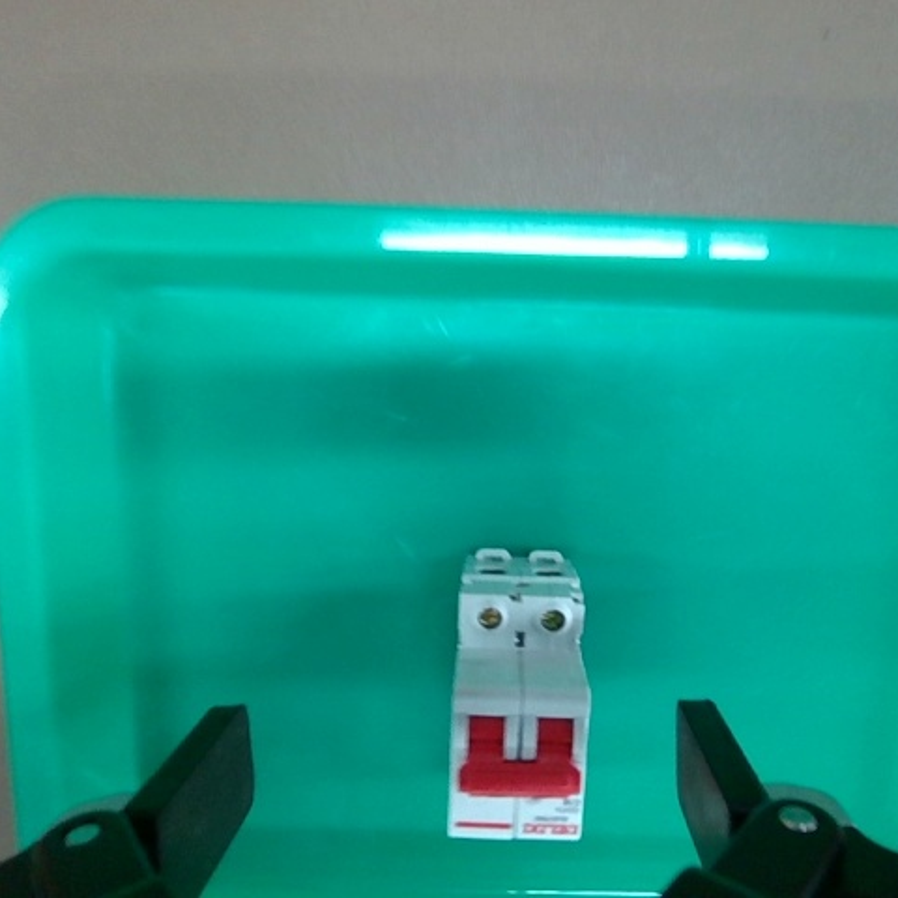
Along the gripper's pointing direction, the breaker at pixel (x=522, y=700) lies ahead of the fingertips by 22 mm.
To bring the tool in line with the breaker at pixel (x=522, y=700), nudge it right.
